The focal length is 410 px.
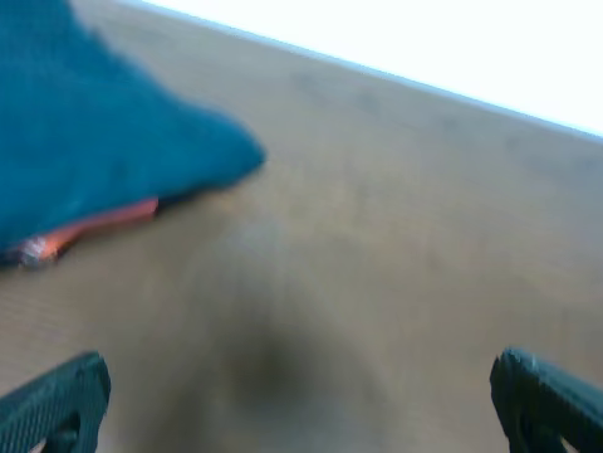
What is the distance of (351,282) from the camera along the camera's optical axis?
0.323 metres

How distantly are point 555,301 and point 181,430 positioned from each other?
0.326 m

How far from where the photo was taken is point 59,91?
25.9 cm

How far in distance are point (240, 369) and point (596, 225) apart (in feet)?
1.396

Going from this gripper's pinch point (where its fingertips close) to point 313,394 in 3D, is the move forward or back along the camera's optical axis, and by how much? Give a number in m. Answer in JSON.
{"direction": "forward", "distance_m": 0.163}

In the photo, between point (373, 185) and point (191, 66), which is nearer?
point (373, 185)

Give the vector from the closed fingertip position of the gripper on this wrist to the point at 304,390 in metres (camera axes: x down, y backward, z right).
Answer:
(0.070, -0.163, 0.003)

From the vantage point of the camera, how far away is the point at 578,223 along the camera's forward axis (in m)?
0.446

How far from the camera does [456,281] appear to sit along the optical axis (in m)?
0.349

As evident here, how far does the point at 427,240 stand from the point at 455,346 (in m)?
0.103

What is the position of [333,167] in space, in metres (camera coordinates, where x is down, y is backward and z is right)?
(-0.059, -0.412, 0.032)

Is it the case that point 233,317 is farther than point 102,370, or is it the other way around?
point 233,317

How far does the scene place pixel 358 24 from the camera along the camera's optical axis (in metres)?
0.545

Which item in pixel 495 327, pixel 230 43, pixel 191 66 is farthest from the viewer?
pixel 230 43

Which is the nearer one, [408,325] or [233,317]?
[233,317]

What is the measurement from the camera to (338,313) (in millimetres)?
301

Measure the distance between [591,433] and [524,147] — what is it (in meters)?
0.542

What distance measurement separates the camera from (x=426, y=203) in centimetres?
40.9

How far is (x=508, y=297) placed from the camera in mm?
350

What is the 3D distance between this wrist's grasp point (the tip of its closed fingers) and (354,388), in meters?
0.189

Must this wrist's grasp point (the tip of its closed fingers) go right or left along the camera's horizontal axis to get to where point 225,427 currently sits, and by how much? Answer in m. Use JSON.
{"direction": "left", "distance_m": 0.043}

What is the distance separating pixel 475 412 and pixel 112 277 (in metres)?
0.264

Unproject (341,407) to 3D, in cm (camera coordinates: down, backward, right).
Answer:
(11.4, -25.7, 2.5)

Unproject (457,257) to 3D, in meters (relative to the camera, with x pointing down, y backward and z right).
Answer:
(0.028, -0.368, 0.142)

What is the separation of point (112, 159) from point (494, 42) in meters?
0.511

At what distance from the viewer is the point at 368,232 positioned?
36.4 centimetres

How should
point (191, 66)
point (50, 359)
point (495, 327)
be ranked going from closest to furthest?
1. point (50, 359)
2. point (495, 327)
3. point (191, 66)
